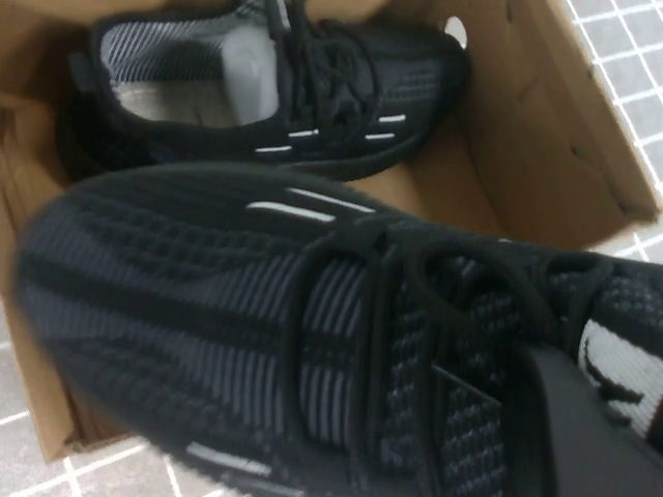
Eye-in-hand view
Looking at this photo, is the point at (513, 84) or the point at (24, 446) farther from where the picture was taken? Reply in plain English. Probably the point at (513, 84).
